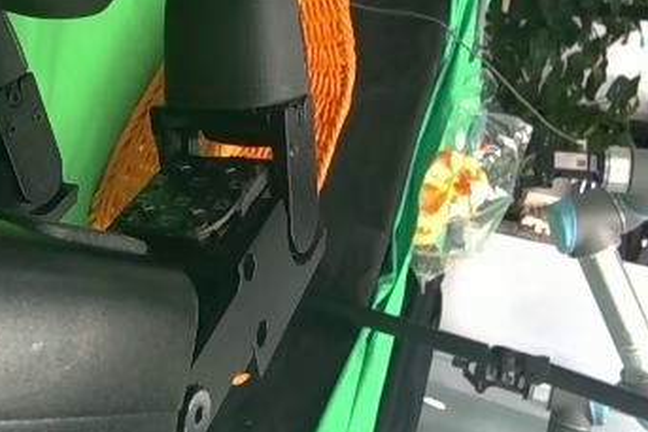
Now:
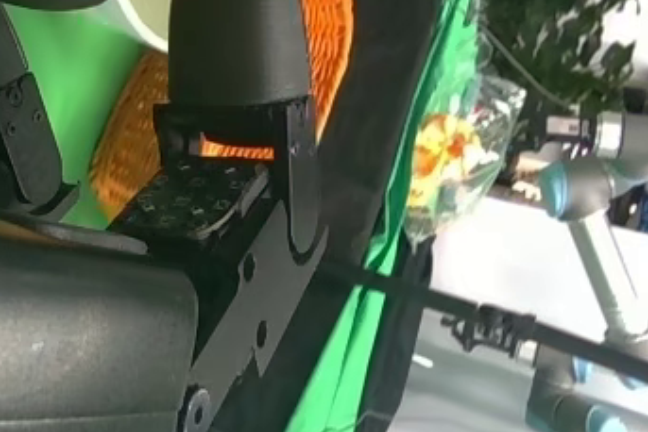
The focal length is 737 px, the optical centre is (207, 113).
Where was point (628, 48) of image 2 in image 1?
[633, 81]
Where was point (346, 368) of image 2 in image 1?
[356, 414]
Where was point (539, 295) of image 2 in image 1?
[551, 333]
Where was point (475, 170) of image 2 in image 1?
[483, 207]
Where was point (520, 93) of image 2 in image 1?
[526, 128]
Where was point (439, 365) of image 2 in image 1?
[451, 407]
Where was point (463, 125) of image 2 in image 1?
[470, 161]
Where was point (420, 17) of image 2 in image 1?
[423, 54]
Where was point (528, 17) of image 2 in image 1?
[531, 52]
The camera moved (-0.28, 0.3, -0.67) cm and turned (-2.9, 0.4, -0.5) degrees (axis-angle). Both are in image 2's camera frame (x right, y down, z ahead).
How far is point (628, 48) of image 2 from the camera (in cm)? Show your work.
In image 1: (633, 81)
Lens distortion: small
Corrected for the turn = (633, 81) rotated by (2.9, -0.4, 0.5) degrees = (628, 47)
Shift in y = 47 − 48 = -1 px, too small to triangulate
Depth by eye ≈ 405.4 cm
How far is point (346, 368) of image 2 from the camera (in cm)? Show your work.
In image 1: (356, 414)
Lens distortion: small
Corrected for the turn = (356, 414) rotated by (2.9, -0.4, 0.5) degrees = (345, 372)
Shift in y = 372 − 368 = 4 px, too small to triangulate
Depth by eye ≈ 95.3 cm
